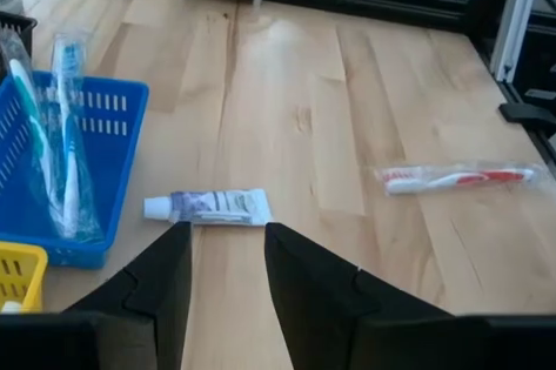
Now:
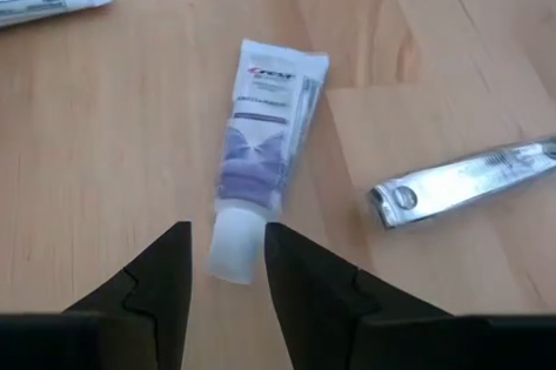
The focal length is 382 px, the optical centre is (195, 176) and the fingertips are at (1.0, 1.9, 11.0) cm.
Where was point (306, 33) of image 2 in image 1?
[382, 269]
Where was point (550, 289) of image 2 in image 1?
out of view
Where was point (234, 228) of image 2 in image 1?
out of view
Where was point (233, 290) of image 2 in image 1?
out of view
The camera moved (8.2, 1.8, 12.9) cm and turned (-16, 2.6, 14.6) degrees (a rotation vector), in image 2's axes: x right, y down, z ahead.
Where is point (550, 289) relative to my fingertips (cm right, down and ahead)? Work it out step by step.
Match in image 1: out of view, so can't triangulate
Depth by eye: about 12.5 cm
Right of the camera: about 11.8 cm
Down from the camera: about 3.8 cm
Offset = (right, down, depth) - fingertips = (11.8, 3.8, 12.5) - (1.0, 1.9, 11.0) = (10.8, 1.9, 1.5) cm
Between the fingers? no
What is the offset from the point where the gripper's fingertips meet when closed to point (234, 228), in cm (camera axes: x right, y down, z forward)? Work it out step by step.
Match in image 1: out of view, so can't triangulate
Depth by eye: about 11.6 cm
Right of the camera = (x - centre x) * depth / focal length = (234 - 195) * 11.6 / 382 = 1.2 cm
Down from the camera = (y - centre y) * depth / focal length = (228 - 176) * 11.6 / 382 = 1.6 cm
Offset = (right, down, depth) - fingertips = (1.2, 1.6, 11.6) - (1.0, 1.9, 11.0) = (0.2, -0.3, 0.6) cm
Between the fingers? maybe
